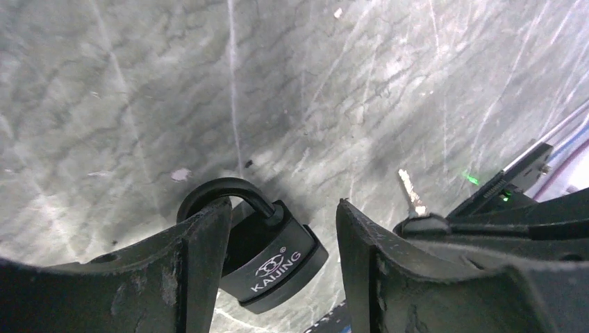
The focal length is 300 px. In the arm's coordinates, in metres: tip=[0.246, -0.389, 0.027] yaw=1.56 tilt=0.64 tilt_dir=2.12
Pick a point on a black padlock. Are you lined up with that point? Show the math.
Black padlock: at (276, 253)
Where the gripper would land if it went straight down: (266, 187)
Gap right in the picture ≈ -0.009 m (measured parallel to the ground, though from here the point appears right of the landing spot)
Gap up in the picture ≈ -0.023 m
Picture right, in the arm's axes = (cos(yaw), sin(yaw)) = (cos(1.56), sin(1.56)) = (0.011, 1.000)
Picture up, in the arm's axes = (-sin(yaw), cos(yaw)) = (-1.000, 0.011)
Move = gap right × picture right + gap up × picture up = -0.009 × (0.011, 1.000) + (-0.023) × (-1.000, 0.011) = (0.023, -0.009) m
New position = tip + move = (0.246, -0.389) + (0.023, -0.009) = (0.269, -0.398) m
Distance to move = √(0.023² + (-0.009)²) = 0.025 m
Lined up (within 0.02 m)? 0.025 ≥ 0.02, so no
